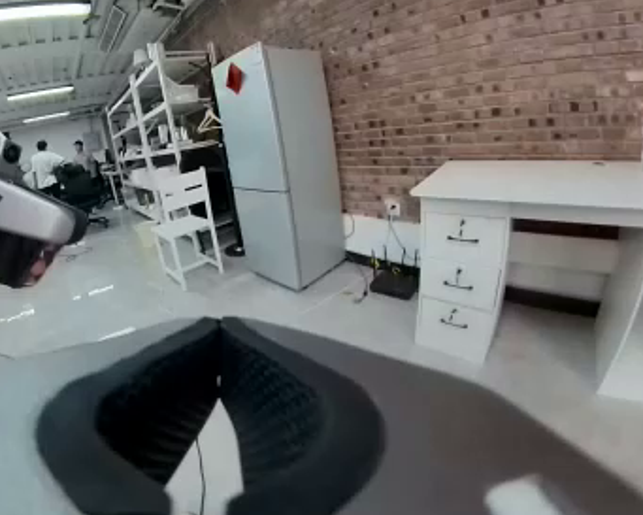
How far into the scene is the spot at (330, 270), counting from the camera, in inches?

around 87.3 inches

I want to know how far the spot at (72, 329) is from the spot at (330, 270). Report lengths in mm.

around 1919 millimeters

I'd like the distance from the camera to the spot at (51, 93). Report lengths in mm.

around 2964 millimeters

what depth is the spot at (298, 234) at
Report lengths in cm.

around 182.8 centimeters

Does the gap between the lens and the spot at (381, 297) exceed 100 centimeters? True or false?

true

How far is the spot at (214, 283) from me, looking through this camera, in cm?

around 213.4 centimeters

